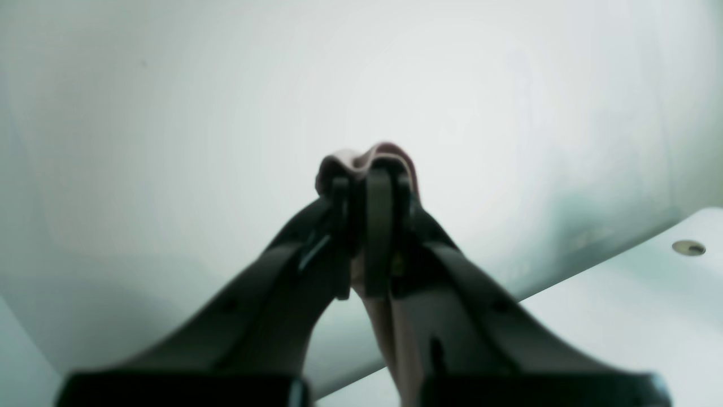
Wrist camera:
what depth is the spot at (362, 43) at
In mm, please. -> About 534 mm
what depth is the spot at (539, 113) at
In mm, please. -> About 643 mm
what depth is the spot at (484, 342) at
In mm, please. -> About 55 mm
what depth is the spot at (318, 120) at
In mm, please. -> About 549 mm
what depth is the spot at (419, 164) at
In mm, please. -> About 609 mm
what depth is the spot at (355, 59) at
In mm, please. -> About 538 mm
